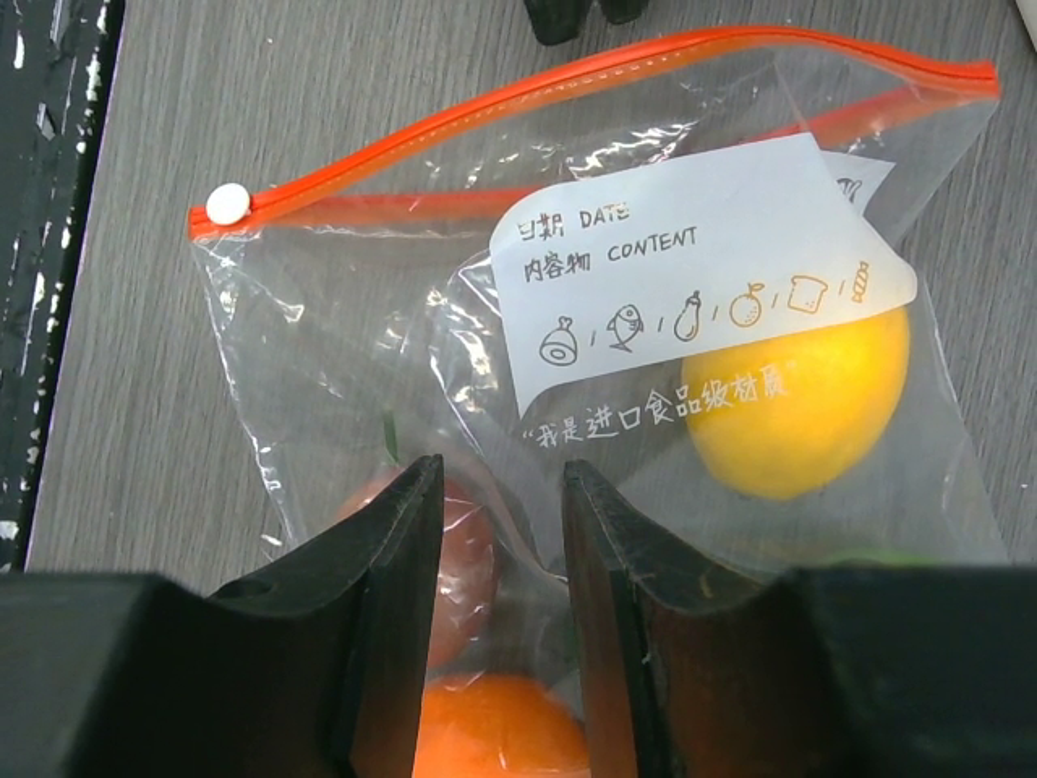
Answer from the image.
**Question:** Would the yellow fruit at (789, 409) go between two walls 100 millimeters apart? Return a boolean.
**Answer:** true

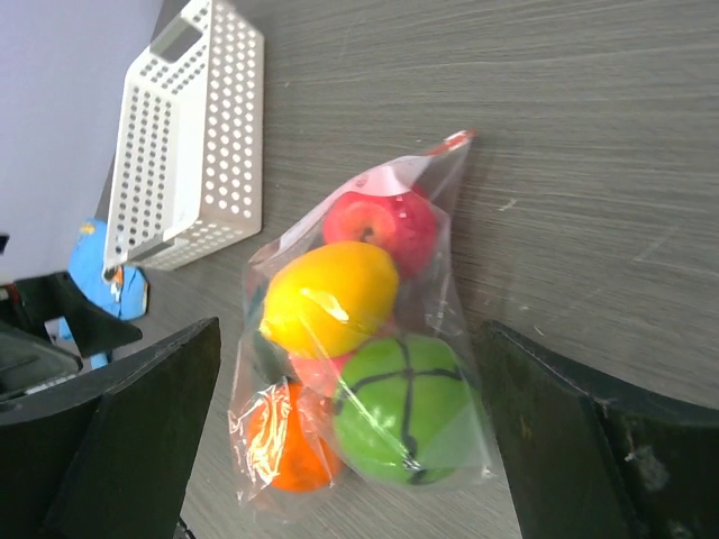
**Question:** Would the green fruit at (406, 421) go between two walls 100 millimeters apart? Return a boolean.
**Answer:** true

